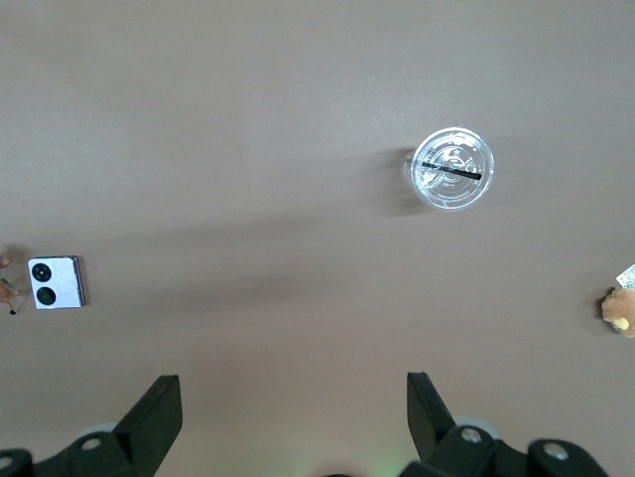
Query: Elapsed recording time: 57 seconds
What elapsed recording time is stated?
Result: The stated elapsed recording time is 57 seconds.
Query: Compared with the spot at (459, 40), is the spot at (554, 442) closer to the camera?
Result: Yes.
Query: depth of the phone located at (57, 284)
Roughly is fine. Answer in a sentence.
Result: In this image, the depth of the phone located at (57, 284) is roughly 62 centimetres.
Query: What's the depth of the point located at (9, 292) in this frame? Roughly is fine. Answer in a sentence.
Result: Relative to the camera, the point located at (9, 292) sits at a depth of 62 centimetres.
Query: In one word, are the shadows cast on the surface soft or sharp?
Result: Soft
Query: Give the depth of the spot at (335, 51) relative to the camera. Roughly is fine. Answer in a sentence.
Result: The spot at (335, 51) has a depth from the camera of 56 centimetres.
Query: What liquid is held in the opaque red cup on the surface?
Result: The cup on the surface is clear and transparent rather than opaque red.
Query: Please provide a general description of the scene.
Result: A plain, greyish-beige surface is viewed from above, with a clear cup towards the upper right and a pale device with two dark round lenses at the left. Small brown objects are partly visible at the left and right edges. Two black gripper fingers extend into view from the bottom.
